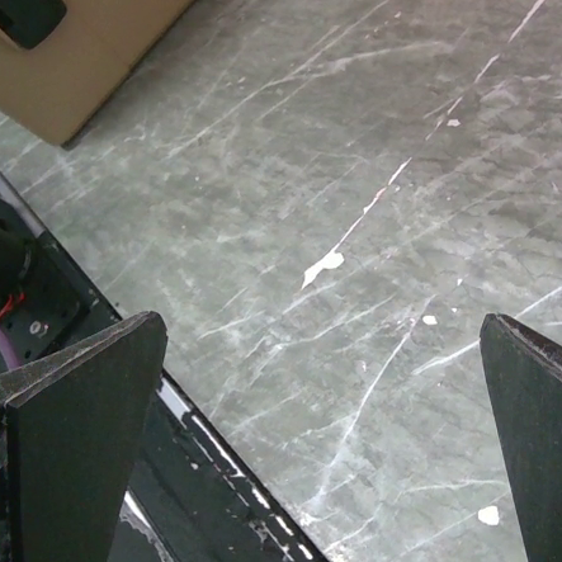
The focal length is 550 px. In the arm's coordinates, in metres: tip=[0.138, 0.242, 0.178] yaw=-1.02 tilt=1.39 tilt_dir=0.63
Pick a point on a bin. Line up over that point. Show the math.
Bin: at (36, 24)
Spot straight below the gripper: (458, 437)
Gap right in the image ≈ -0.282 m
Gap up in the image ≈ 0.318 m
Image right, in the arm's axes = (cos(yaw), sin(yaw)) = (cos(-1.02), sin(-1.02)) = (0.523, -0.852)
Image up, in the arm's axes = (-sin(yaw), cos(yaw)) = (0.852, 0.523)
Move = gap right × image right + gap up × image up = -0.282 × (0.523, -0.852) + 0.318 × (0.852, 0.523) = (0.123, 0.407) m
Goal = tip + move = (0.138, 0.242) + (0.123, 0.407) = (0.261, 0.649) m
Length of the move = √(0.123² + 0.407²) = 0.425 m
Lined up before moving (within 0.02 m)? 0.425 ≥ 0.02, so no
